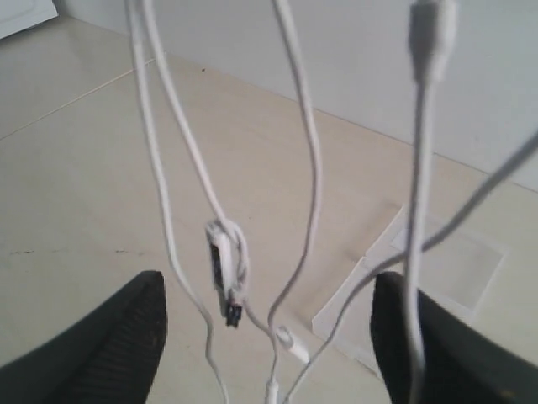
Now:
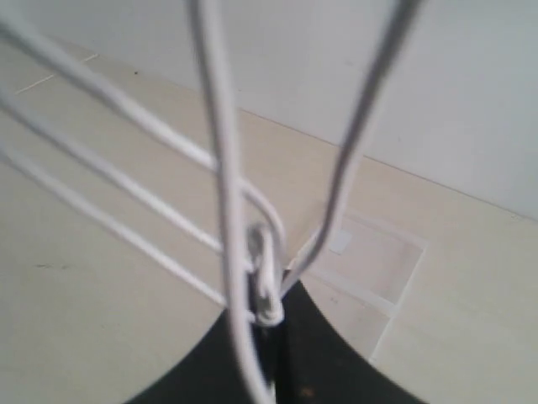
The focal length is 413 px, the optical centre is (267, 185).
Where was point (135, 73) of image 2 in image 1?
[203, 70]
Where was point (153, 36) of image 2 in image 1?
[223, 34]
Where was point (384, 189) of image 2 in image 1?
[459, 190]
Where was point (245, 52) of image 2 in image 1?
[314, 48]
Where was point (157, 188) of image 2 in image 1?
[226, 181]
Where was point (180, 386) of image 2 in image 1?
on the gripper
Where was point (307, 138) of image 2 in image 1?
[375, 135]
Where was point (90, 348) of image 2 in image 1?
hidden
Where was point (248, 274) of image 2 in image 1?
moved
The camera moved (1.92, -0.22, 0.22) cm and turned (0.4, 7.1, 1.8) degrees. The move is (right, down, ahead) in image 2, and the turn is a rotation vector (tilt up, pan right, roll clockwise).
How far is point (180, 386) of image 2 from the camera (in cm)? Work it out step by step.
Match in image 1: it moves with the camera, so can't triangulate
Depth by eye ≈ 6.5 cm
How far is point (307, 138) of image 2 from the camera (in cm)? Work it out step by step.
Match in image 1: (375, 135)
Lens distortion: small
Without the rotation = (375, 135) rotated by (-0.4, -7.1, -1.8) degrees = (320, 137)
Disparity in x = 320 - 307 = 13 px
Pixels from centre = 320 - 267 = 53 px
Depth = (focal length * move right - pixels from centre * move ahead) / disparity = (413 * 1.92 - 53 * 0.22) / 13 = (792.96 - 11.66) / 13 = 781.3 / 13 = 60.1 cm
